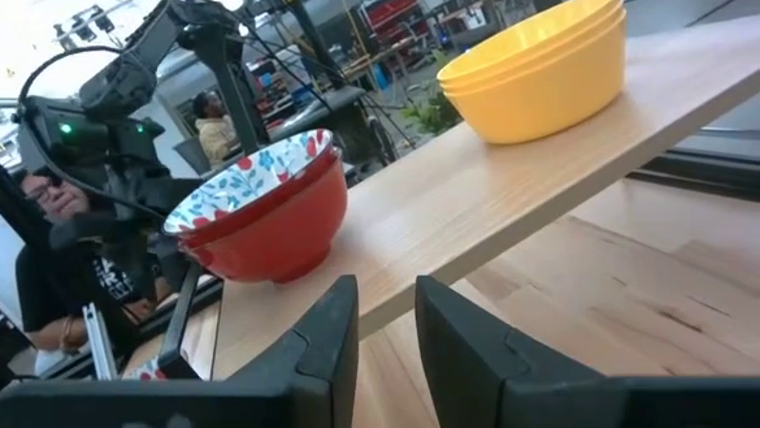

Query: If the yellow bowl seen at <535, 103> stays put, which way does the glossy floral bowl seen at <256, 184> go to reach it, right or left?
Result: Right.
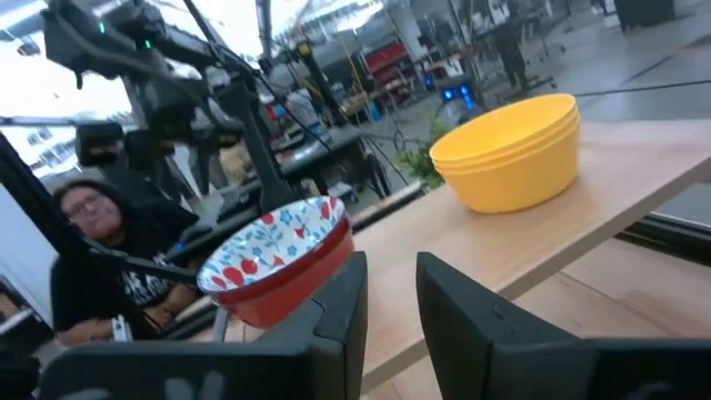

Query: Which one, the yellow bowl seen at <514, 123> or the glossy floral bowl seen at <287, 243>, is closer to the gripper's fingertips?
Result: The glossy floral bowl.
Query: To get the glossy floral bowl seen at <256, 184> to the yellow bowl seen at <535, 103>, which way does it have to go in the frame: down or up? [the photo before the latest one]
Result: Up.
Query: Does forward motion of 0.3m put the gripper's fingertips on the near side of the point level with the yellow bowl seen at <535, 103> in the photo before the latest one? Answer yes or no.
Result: No.
